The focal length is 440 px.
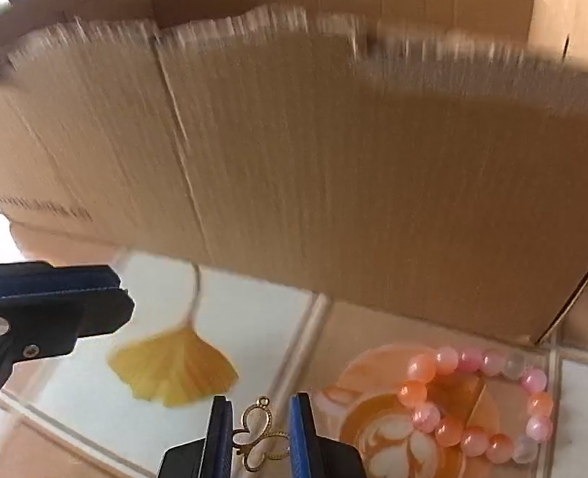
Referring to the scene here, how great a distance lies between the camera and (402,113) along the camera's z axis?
106 millimetres

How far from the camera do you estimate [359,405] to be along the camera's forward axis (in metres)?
0.14

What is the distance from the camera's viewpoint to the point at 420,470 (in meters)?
0.13

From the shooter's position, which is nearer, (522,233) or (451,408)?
(522,233)

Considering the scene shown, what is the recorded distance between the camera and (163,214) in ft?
0.56

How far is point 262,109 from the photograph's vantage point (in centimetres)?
11.9

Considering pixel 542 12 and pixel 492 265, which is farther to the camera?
pixel 542 12

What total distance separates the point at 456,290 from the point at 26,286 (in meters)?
0.14

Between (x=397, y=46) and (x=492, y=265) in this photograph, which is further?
(x=492, y=265)

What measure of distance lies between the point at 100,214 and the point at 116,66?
8.7 cm

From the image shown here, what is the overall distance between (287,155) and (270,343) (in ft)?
0.24

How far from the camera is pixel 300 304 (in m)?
0.17

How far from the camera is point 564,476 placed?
4.58 inches

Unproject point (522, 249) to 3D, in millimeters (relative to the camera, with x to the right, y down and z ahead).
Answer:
(70, 1, 123)

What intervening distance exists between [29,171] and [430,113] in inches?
6.85

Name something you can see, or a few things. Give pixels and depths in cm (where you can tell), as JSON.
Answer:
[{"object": "gold butterfly charm", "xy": [260, 439], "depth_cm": 13.7}, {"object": "open cardboard box", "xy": [327, 133], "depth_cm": 11.8}, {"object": "pink bead bracelet", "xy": [485, 407]}]

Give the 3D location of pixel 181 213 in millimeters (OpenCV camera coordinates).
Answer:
(-43, -10, 167)

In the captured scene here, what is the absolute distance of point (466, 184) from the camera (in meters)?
0.11
